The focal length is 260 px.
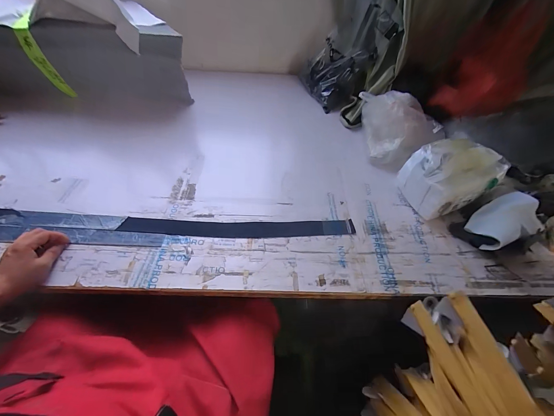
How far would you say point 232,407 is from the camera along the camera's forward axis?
0.366 metres

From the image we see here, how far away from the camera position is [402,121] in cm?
67.4

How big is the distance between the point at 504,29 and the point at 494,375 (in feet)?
2.691

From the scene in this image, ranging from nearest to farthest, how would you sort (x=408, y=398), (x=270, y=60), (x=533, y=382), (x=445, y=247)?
1. (x=533, y=382)
2. (x=408, y=398)
3. (x=445, y=247)
4. (x=270, y=60)

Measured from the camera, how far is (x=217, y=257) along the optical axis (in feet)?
1.711

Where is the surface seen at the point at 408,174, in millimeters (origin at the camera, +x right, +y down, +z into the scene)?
(307, -78, 610)

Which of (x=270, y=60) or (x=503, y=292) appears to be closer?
(x=503, y=292)

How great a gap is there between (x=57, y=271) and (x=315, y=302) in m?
0.575

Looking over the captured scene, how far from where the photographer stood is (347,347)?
714 millimetres

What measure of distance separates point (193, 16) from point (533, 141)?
1.181 metres

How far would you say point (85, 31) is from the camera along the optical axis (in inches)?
27.99

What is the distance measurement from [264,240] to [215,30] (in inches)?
38.54

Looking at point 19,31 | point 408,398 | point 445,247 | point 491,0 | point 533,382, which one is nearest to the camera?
point 533,382

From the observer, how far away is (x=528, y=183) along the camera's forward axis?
2.105 feet

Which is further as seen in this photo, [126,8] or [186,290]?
[126,8]

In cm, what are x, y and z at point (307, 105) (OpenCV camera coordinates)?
(10.9, -36.2, 92.4)

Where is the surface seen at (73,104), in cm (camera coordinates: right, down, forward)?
(-67.5, -34.3, 86.8)

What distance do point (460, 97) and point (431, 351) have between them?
0.695 metres

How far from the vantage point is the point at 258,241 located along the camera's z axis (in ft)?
1.798

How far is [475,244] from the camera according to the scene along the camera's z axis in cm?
55.0

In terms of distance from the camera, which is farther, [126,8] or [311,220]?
[126,8]

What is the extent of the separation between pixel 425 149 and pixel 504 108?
370 millimetres

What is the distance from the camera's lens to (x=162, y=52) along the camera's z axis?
2.302 ft
